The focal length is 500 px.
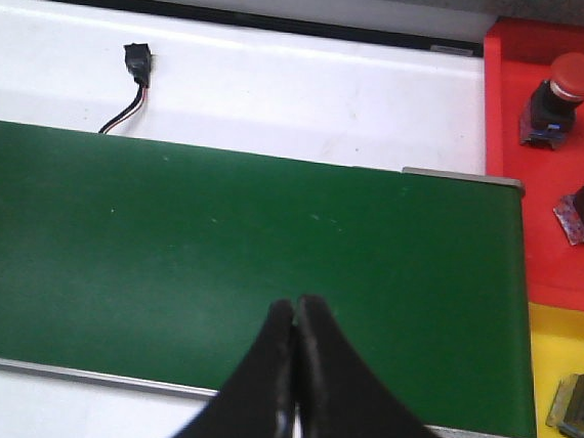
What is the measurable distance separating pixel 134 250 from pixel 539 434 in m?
0.28

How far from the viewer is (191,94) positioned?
0.44 m

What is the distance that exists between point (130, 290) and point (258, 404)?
23.7 cm

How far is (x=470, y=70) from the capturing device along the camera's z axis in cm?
45.1

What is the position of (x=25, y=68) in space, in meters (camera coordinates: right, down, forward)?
(-0.237, -0.134, 0.448)

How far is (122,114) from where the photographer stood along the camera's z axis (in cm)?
41.8

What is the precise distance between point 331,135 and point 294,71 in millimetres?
76

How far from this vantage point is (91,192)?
0.32 m

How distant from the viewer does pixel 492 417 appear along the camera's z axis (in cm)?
26.8

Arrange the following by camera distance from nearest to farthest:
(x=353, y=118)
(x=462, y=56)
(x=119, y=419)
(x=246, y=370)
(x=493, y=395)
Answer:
1. (x=246, y=370)
2. (x=493, y=395)
3. (x=119, y=419)
4. (x=353, y=118)
5. (x=462, y=56)

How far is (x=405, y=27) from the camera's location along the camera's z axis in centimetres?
45.3

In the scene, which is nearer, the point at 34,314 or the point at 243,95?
the point at 34,314

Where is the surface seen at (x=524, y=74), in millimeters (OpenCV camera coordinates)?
(206, -129, 446)

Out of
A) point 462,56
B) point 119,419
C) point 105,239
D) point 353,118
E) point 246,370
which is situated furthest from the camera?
point 462,56

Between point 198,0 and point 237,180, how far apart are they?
0.24 meters

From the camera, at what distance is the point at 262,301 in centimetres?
29.1

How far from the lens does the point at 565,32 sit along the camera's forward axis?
0.41 m

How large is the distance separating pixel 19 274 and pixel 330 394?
27.4 cm

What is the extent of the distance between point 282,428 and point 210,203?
25.6cm

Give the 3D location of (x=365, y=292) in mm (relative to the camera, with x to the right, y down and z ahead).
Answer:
(43, 42, 295)

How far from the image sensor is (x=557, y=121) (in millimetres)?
380

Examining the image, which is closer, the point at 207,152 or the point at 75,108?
the point at 207,152

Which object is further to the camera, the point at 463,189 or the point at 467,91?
the point at 467,91
